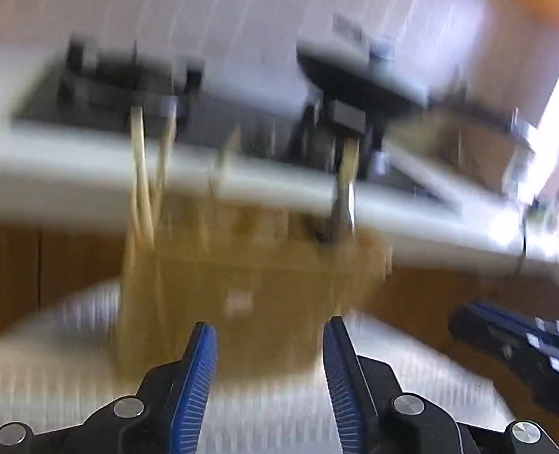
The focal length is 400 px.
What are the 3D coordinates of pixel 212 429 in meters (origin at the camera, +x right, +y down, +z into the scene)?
(-0.051, 0.156, 0.273)

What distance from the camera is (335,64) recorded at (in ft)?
2.083

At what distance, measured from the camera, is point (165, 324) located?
0.258m

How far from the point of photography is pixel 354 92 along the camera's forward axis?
65.7 cm

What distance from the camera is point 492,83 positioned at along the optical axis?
1239 millimetres

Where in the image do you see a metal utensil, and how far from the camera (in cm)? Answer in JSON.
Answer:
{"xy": [344, 201], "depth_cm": 32.6}

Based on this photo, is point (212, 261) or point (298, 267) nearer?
point (212, 261)

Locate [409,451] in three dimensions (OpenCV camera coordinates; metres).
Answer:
(0.026, 0.044, 0.067)

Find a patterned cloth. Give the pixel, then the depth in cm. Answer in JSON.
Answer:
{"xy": [27, 388], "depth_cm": 23.2}

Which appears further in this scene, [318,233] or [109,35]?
[109,35]

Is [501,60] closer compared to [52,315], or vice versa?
[52,315]

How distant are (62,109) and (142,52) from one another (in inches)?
18.27

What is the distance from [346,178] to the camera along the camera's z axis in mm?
328

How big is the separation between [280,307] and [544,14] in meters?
1.484

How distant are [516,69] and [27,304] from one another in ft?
5.383

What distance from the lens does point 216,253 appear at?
0.232 m

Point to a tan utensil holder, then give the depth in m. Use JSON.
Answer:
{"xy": [253, 298], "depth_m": 0.266}

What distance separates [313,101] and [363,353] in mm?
496

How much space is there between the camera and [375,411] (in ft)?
0.255

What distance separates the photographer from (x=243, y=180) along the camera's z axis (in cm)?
41.9
